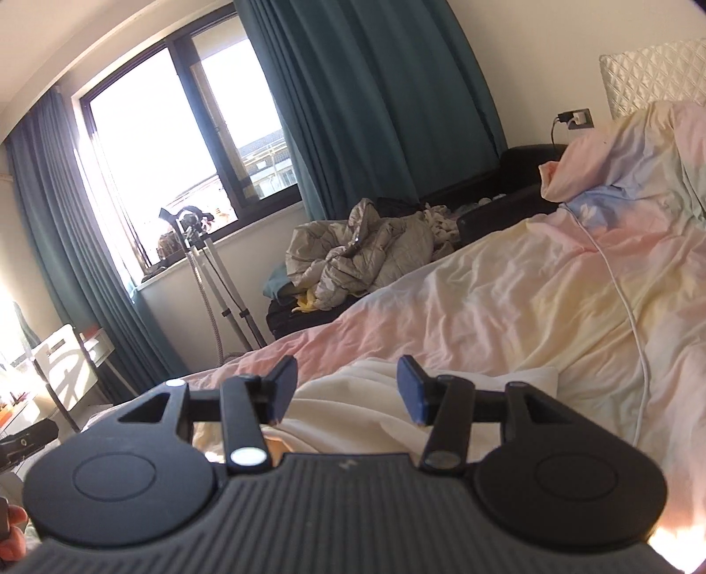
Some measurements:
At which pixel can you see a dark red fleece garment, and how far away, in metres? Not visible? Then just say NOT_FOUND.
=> NOT_FOUND
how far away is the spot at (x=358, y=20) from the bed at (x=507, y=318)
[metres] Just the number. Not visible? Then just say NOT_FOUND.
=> 1.75
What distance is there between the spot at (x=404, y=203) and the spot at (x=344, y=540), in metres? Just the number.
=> 1.70
